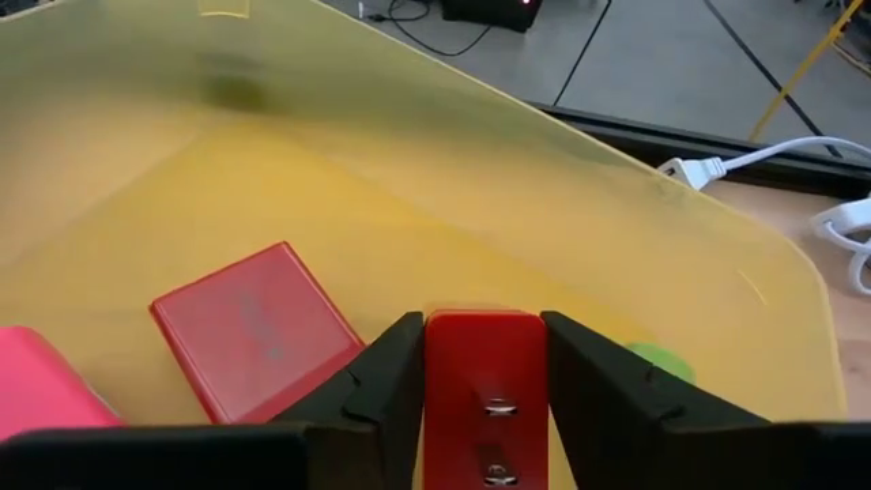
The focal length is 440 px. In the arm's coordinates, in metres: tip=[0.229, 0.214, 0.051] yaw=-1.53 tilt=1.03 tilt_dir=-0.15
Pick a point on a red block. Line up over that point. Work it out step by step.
Red block: pixel (486, 396)
Where the gripper would land: (479, 326)
Error right in the picture ≈ -0.003 m
Error up in the picture ≈ -0.020 m
Picture right, in the arm's axes = (cos(yaw), sin(yaw)) = (cos(-1.53), sin(-1.53)) = (0.041, -0.999)
Picture up, in the arm's axes = (-sin(yaw), cos(yaw)) = (0.999, 0.041)
Move = error right * picture right + error up * picture up = -0.003 * (0.041, -0.999) + (-0.020) * (0.999, 0.041) = (-0.020, 0.002) m
Goal = tip + move = (0.229, 0.214) + (-0.020, 0.002) = (0.209, 0.216) m
Length of the move = sqrt((-0.020)^2 + 0.002^2) = 0.02010 m
Lined up to begin with (within 0.02 m)? 0.02010 >= 0.02, so no
